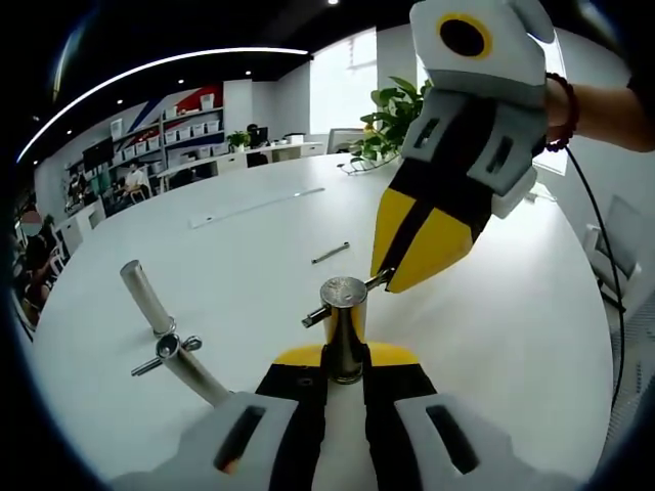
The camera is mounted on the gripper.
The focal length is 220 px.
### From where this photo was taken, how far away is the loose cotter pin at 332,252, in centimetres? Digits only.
24

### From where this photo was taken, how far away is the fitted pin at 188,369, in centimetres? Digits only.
6

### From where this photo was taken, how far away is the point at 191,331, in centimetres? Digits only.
14

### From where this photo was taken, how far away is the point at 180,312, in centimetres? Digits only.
15

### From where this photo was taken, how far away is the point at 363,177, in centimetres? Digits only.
59

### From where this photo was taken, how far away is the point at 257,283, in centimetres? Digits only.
19

